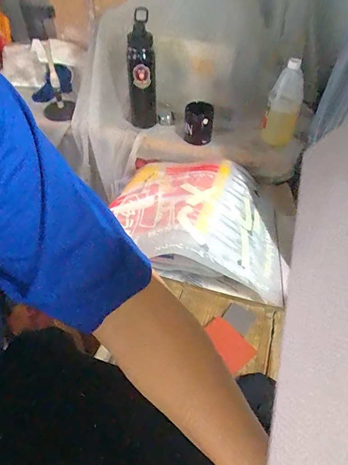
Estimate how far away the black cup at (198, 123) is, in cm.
102.0
